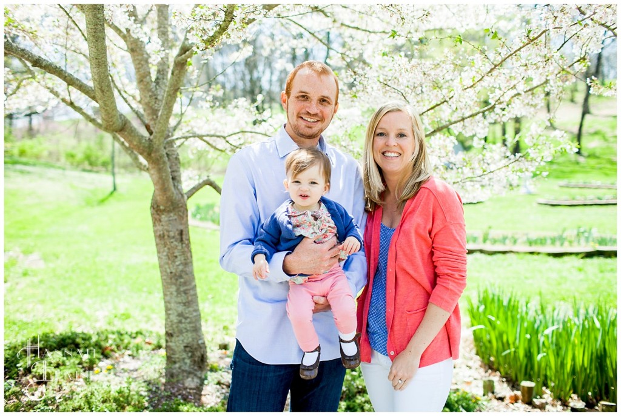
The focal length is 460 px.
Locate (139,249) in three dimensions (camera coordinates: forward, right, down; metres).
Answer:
(8.77, -3.23, 0.78)

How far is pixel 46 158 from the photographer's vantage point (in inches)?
597

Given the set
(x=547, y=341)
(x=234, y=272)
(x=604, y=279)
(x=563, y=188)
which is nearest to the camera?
(x=234, y=272)

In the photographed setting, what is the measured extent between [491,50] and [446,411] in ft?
8.31

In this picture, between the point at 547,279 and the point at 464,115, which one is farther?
the point at 547,279

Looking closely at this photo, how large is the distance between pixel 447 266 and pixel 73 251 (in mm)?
8354

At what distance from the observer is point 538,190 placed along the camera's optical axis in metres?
11.9

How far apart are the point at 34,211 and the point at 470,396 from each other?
1094cm

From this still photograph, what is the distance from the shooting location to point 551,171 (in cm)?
1299

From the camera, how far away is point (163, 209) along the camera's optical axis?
3.36 m

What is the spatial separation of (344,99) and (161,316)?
3.39 meters

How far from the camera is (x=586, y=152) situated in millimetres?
13359

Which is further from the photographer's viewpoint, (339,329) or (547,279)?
(547,279)

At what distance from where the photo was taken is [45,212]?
36.3ft

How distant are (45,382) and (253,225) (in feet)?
7.53

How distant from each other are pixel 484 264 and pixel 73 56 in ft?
21.4

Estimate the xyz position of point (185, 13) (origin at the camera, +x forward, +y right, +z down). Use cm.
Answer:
(268, -72, -113)

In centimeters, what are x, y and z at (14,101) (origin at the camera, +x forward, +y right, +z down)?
(401, -256, -92)

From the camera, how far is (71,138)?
53.2 feet

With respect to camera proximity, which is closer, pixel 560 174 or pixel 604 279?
pixel 604 279

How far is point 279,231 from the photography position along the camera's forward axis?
5.86 feet

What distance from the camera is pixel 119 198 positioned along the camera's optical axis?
41.3 feet

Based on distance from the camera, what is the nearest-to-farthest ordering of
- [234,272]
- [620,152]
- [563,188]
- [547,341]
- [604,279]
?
[234,272] < [620,152] < [547,341] < [604,279] < [563,188]
